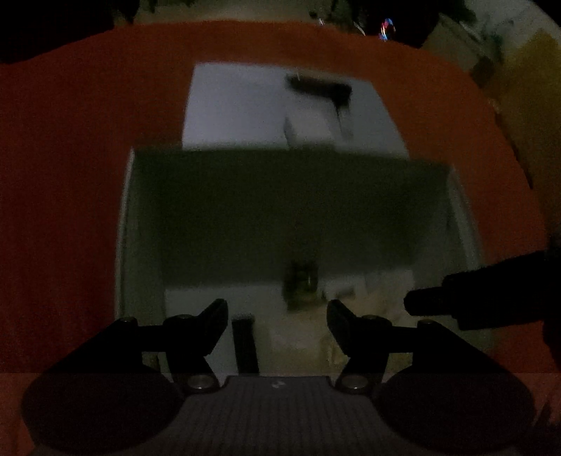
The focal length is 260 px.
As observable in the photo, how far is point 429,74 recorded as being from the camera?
0.580m

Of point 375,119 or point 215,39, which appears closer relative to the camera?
point 375,119

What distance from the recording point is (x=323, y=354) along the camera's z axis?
274 millimetres

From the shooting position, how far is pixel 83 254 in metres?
0.272

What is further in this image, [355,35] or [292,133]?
[355,35]

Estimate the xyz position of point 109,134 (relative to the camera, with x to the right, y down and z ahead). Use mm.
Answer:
(-280, -181, 331)

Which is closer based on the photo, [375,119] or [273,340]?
[273,340]

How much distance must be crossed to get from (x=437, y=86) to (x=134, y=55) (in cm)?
80.3

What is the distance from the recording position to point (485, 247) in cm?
39.7

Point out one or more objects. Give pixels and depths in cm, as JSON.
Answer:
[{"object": "white box", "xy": [123, 246], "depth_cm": 17.3}, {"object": "orange cloth", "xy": [63, 210], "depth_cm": 28.0}]

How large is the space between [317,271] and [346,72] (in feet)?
1.565

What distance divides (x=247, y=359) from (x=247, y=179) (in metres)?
0.181

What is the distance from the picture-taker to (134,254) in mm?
194

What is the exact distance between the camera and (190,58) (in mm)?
425

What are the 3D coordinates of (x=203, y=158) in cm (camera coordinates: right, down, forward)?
(-6.7, -7.5, 20.8)

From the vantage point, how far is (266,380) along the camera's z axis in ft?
0.202

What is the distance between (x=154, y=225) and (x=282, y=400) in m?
0.244

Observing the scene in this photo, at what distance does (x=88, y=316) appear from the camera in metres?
0.252
